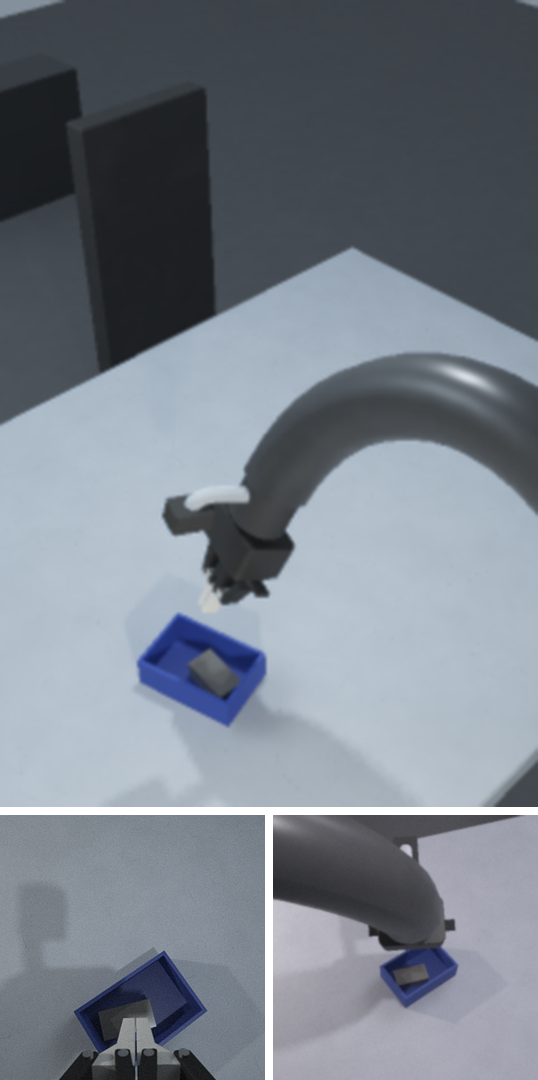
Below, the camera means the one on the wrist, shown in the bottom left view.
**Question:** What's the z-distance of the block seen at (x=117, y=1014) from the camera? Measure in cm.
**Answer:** 22.8cm

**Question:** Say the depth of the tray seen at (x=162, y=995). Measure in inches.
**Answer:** 10.0in

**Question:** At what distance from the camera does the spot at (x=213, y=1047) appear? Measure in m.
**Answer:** 0.248m

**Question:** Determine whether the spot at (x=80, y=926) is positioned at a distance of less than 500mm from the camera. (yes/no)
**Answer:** yes

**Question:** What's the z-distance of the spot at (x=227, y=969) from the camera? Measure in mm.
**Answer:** 270mm

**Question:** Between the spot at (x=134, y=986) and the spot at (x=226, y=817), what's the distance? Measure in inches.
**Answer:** 11.4in

